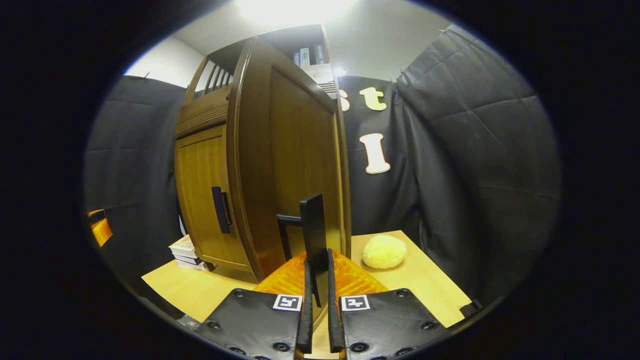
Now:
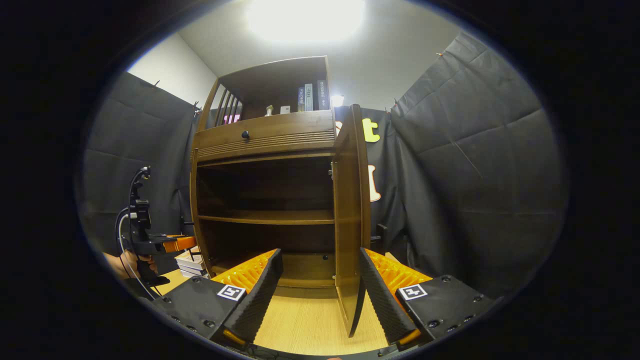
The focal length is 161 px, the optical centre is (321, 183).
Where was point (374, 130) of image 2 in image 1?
[379, 98]
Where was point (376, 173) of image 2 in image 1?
[385, 142]
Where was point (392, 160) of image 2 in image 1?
[401, 129]
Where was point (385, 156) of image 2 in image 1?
[393, 125]
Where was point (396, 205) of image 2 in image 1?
[406, 178]
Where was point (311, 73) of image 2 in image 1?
[306, 37]
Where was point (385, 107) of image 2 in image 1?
[390, 77]
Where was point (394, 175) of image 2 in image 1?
[404, 145]
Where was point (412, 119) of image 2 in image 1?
[421, 87]
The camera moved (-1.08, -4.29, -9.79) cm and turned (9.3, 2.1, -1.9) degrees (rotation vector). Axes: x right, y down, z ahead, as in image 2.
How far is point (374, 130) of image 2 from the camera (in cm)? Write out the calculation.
In image 1: (379, 98)
Lens distortion: too large to triangulate
Depth: about 135.2 cm
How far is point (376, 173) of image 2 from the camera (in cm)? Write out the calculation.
In image 1: (385, 142)
Lens distortion: too large to triangulate
Depth: about 126.6 cm
